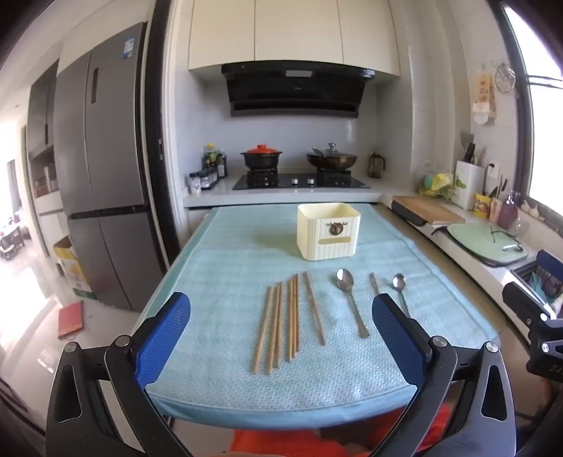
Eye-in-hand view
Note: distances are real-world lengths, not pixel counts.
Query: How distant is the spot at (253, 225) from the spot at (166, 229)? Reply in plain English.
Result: Straight line: 504mm.
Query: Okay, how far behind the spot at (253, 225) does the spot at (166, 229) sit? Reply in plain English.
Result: Around 171mm, I think.
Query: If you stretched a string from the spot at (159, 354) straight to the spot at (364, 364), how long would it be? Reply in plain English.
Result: Straight line: 335mm.
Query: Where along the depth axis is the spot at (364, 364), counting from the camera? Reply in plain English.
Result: Approximately 292mm.
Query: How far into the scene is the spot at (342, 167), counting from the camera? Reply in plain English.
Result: It's about 1183mm away.
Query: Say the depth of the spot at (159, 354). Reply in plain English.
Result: Approximately 71mm.
